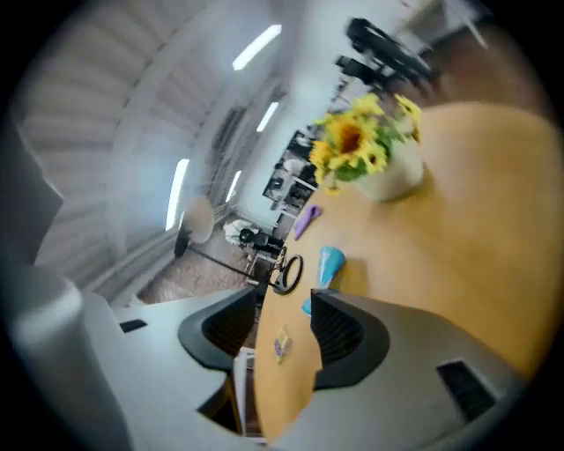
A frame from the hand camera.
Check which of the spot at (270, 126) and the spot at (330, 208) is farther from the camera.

the spot at (270, 126)

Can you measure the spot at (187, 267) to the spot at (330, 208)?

~10.5 ft

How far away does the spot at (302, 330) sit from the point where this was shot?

~0.8 ft

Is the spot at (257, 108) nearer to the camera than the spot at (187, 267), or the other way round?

the spot at (187, 267)

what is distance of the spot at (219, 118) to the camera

~7.4 ft

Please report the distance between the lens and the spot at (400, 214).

~0.5 ft

